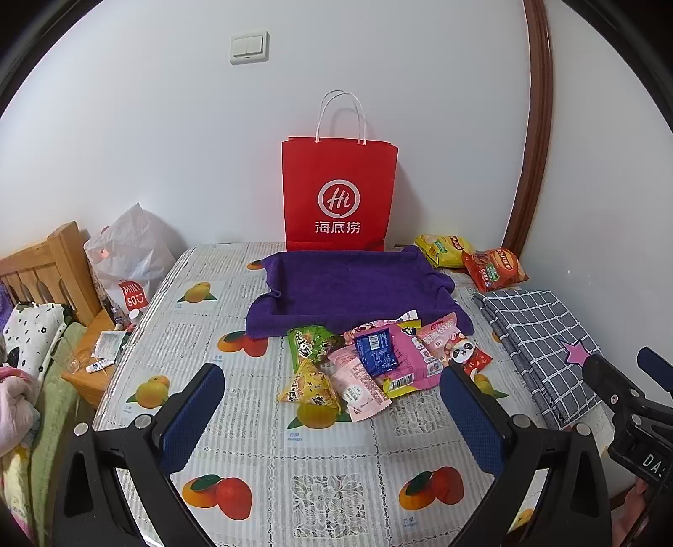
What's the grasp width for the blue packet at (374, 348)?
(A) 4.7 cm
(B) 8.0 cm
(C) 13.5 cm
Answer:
A
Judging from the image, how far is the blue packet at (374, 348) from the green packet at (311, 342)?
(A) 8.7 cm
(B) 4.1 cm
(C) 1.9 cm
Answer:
A
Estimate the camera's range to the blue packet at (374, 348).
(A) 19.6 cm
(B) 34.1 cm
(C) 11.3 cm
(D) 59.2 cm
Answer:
B
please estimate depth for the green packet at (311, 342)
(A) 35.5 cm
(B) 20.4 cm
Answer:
A
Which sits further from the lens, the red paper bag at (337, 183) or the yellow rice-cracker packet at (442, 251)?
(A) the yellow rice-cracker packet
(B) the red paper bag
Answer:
A
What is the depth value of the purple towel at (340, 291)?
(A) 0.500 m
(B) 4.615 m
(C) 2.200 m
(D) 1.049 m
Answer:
A
